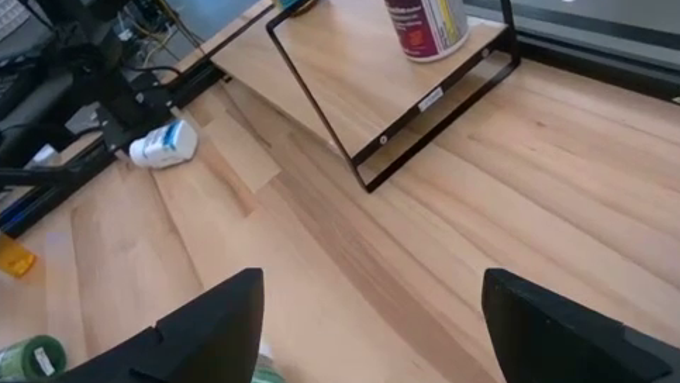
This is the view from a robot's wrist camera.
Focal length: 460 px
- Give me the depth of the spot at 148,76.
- 76.2 cm.
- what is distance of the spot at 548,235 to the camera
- 32.5 cm.
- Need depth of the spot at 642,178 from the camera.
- 32.3 cm.
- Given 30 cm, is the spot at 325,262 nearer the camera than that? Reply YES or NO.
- NO.
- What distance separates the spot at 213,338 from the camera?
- 7.2 cm.
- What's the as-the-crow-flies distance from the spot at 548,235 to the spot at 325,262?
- 17.9 cm.
